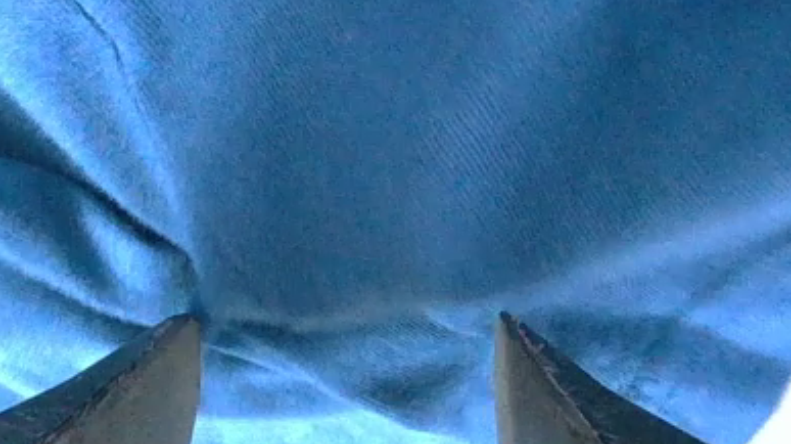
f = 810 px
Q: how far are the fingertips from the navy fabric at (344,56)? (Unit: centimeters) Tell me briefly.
The navy fabric at (344,56) sits 5 centimeters from the gripper's fingertips.

